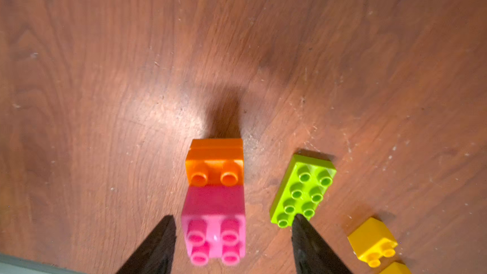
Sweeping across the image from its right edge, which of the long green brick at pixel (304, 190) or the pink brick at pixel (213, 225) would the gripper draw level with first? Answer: the long green brick
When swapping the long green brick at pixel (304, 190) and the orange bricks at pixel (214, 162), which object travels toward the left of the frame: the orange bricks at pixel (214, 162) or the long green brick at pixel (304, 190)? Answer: the long green brick
